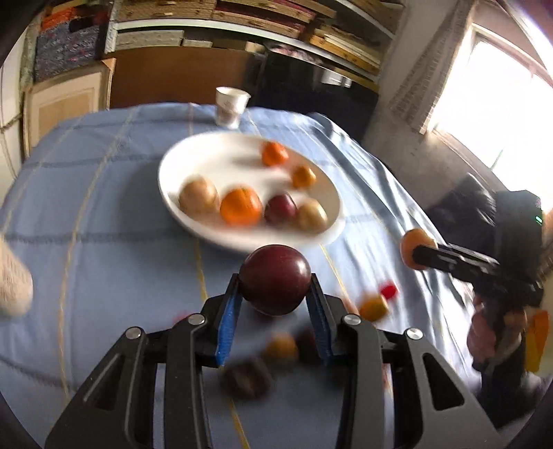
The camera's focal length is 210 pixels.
From the image, the width of the smooth dark maroon round fruit is estimated at 37mm.
When the white paper cup and the wide white oval plate are compared by distance to the camera, the closer is the wide white oval plate.
